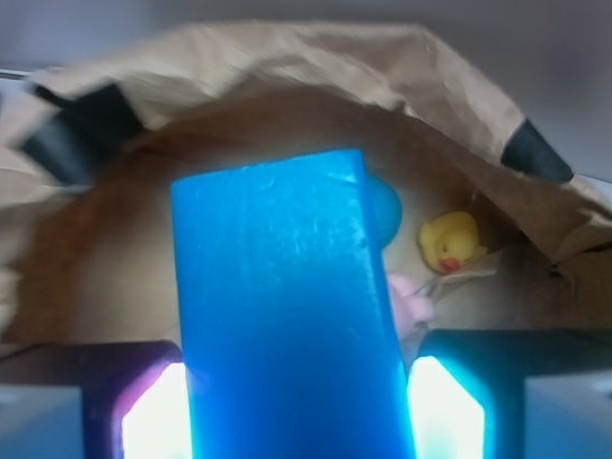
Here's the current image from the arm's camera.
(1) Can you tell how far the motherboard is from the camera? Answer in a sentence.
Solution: I'd need a view that shows the motherboard, and this one doesn't.
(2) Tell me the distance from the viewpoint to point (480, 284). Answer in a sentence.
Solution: Point (480, 284) is at a depth of 8.5 in.
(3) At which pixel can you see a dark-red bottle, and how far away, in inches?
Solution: I can't answer that: there isn't a dark-red bottle in the photo.
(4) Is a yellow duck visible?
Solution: yes
